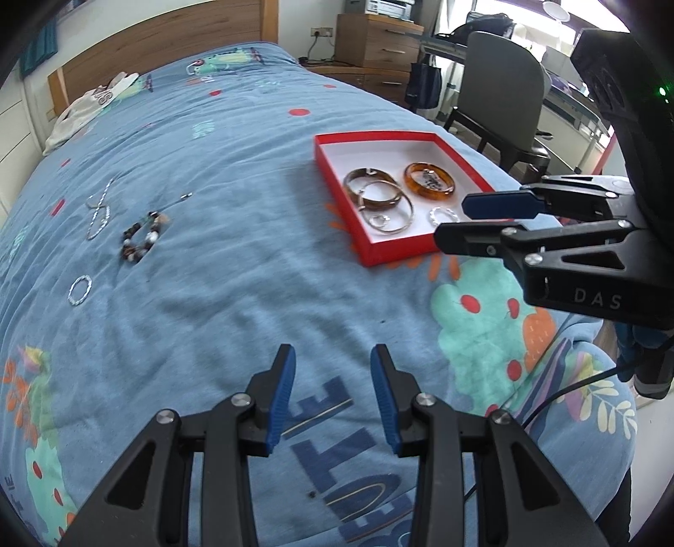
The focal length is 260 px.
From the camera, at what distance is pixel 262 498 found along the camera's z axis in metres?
0.133

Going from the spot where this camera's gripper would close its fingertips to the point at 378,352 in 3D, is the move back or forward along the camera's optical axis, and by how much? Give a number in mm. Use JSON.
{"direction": "back", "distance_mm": 19}

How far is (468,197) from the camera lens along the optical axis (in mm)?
151

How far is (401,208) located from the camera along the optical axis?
29.3 centimetres

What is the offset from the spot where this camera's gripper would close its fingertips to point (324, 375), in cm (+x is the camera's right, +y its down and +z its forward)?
(-0.6, 3.5, 5.6)

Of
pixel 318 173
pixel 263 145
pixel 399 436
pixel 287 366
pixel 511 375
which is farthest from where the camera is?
pixel 263 145

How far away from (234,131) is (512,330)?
519mm

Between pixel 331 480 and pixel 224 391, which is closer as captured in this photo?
pixel 331 480

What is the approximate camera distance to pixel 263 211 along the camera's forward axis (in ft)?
0.866

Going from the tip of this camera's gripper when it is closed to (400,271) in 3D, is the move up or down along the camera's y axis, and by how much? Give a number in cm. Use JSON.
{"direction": "up", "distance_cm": 4.6}

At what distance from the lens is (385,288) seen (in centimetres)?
23.0

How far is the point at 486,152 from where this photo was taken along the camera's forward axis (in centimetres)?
141.1

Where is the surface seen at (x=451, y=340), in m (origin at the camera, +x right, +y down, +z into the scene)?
(0.103, 0.050, 0.205)

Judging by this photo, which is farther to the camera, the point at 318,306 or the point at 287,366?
the point at 318,306

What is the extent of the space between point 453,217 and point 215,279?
279 mm

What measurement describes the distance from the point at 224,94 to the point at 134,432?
0.816m

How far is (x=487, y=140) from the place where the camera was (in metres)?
0.809

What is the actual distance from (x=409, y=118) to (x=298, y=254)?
460mm

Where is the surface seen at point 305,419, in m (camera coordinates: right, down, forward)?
(-0.021, 0.099, 0.169)

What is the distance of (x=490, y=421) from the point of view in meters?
0.063

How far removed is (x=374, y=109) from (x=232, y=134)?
1.031 feet

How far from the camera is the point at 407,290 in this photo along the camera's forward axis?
23.2 centimetres

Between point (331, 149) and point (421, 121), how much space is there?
12.19 inches

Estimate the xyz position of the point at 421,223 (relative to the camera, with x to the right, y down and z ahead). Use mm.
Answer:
(102, -70, 283)

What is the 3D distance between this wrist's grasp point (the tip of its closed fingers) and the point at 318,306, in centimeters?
8.4

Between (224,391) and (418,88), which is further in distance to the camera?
(418,88)

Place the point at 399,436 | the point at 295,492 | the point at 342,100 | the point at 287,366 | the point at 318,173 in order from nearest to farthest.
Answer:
the point at 399,436
the point at 287,366
the point at 295,492
the point at 318,173
the point at 342,100
